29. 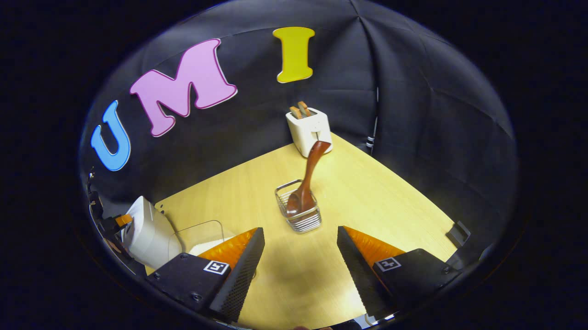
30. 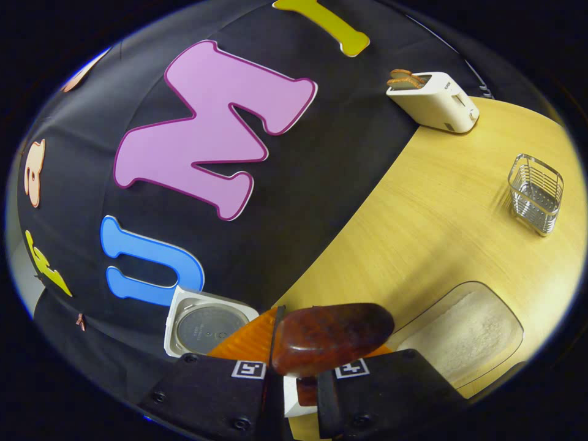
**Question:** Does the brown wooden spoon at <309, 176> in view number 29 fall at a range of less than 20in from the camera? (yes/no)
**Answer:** Yes.

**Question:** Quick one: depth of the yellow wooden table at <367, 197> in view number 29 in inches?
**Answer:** 14in.

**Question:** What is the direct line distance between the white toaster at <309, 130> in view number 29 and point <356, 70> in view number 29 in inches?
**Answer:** 16in.

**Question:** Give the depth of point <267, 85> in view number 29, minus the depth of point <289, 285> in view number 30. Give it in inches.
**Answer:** -7in.

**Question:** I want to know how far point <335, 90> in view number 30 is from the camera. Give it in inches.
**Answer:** 13in.

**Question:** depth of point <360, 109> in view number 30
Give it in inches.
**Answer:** 15in.

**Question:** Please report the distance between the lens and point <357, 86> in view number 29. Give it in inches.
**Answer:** 21in.

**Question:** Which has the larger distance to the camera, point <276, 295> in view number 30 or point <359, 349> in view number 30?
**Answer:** Point <276, 295> in view number 30.

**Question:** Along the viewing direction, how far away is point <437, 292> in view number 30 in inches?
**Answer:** 11in.

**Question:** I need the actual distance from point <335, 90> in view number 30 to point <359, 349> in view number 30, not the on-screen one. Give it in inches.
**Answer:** 18in.

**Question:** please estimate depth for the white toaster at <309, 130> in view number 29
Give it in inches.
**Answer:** 19in.

